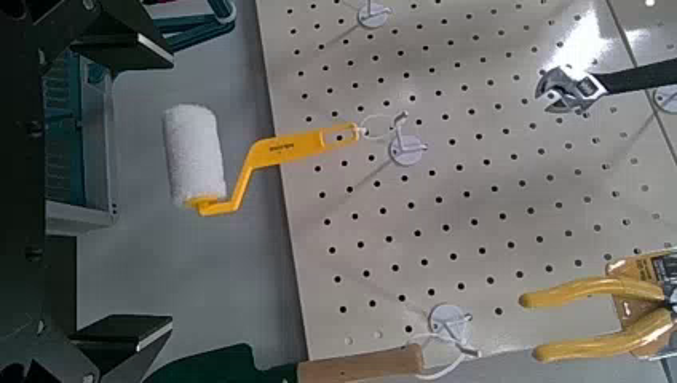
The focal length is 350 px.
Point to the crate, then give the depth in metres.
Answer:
(72, 152), 0.390 metres

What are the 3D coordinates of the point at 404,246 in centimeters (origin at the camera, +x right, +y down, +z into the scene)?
(6.4, 5.2, 34.2)

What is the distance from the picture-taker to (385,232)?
0.346 metres

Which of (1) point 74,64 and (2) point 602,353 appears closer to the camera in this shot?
(2) point 602,353

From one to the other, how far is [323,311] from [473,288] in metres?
0.146

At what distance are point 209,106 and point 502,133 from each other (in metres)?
0.340

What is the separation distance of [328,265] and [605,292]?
0.223 m

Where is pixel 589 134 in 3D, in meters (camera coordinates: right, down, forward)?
(0.259, -0.061, 0.355)

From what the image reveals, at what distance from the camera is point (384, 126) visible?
0.371 meters

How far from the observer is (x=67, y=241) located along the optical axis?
1.288ft

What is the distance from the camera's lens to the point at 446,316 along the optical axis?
12.74 inches

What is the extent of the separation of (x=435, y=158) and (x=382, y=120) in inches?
2.74

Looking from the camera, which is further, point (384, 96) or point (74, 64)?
point (74, 64)

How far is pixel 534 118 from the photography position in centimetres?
36.2

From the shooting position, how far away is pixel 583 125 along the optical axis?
357 mm

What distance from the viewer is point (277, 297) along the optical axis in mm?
370

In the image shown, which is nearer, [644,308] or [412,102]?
[644,308]

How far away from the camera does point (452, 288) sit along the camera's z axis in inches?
13.00
